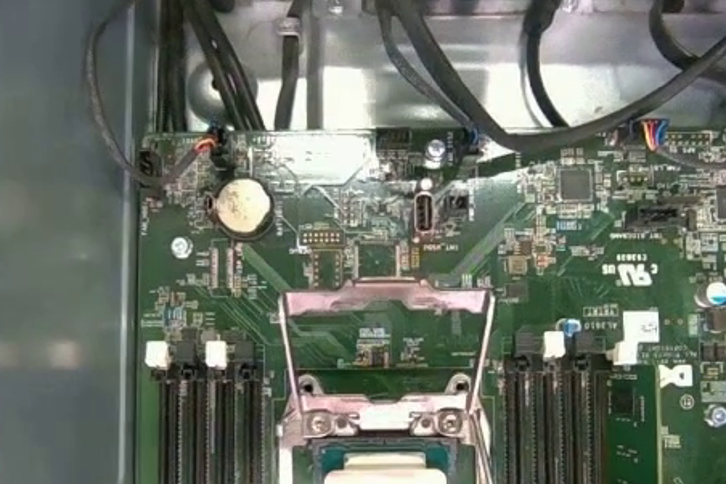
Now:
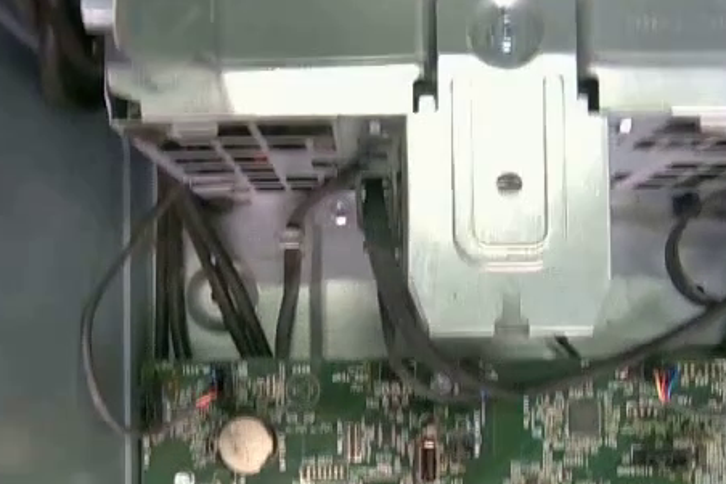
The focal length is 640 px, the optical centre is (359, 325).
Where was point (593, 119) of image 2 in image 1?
out of view
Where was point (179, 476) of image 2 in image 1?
[176, 241]
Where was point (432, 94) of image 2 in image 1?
out of view
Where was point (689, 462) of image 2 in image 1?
[680, 227]
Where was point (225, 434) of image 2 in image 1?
[224, 194]
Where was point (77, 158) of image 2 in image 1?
out of view
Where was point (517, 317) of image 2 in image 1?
out of view
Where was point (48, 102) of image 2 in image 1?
out of view
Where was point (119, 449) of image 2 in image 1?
[118, 203]
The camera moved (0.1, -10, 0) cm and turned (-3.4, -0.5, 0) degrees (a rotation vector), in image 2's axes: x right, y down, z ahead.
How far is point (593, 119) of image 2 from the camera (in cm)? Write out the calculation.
Same point in image 1: out of view, so can't triangulate
Depth by eye ≈ 15.1 cm
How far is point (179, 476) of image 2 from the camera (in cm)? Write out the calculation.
Same point in image 1: (176, 241)
Lens distortion: small
Without the rotation = (176, 241) rotated by (3.4, 0.5, 0) degrees = (180, 202)
Shift in y = 202 - 476 = -274 px
Pixels from centre = 202 - 325 = -123 px
Depth = (focal length * move down - pixels from centre * move ahead) / shift = (640 * (-10) - (-123) * 0) / (-274) = (-6400 - 0) / (-274) = -6400 / (-274) = 23.4 cm
